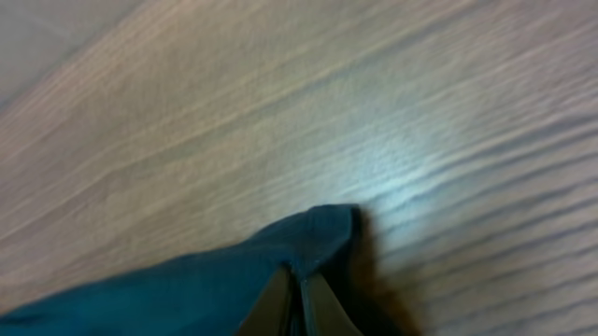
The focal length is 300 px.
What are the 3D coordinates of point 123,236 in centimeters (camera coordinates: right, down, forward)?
(-14.3, 5.8, 24.9)

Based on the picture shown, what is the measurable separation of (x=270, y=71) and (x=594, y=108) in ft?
0.613

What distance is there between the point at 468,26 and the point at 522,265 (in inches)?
5.32

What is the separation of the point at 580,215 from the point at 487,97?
0.072 metres

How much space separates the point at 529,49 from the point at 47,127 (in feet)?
1.368

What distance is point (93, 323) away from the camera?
24.2 cm

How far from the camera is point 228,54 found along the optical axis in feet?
0.788

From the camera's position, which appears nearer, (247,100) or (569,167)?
(569,167)

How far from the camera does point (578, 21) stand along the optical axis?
6.19 inches

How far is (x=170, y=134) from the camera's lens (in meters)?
0.249

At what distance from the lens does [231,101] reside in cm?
23.2

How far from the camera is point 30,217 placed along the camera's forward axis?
299mm

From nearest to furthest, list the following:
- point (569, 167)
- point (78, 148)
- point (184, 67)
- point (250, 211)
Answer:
point (569, 167)
point (250, 211)
point (184, 67)
point (78, 148)

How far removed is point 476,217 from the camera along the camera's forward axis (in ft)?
0.523

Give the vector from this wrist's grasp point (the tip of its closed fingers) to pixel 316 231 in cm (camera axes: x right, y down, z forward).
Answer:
(1.2, 0.5, 9.2)

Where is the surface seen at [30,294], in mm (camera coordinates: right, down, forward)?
(-247, 119, 279)

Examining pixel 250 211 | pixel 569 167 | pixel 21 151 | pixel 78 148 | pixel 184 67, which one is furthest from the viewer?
pixel 21 151

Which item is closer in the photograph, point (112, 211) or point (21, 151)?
point (112, 211)

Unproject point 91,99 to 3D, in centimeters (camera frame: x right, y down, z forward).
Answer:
(-20.2, -6.6, 29.5)

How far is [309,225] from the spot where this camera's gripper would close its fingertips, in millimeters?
95

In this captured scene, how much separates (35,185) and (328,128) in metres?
0.307

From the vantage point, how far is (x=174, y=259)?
226mm

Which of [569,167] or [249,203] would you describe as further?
[249,203]

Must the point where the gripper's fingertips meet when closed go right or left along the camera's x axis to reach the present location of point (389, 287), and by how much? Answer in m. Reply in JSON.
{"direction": "right", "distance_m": 0.052}

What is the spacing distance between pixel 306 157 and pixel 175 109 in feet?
0.414

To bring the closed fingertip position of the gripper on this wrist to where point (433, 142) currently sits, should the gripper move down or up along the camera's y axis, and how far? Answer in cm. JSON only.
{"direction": "up", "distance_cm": 4.9}

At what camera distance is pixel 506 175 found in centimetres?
15.8
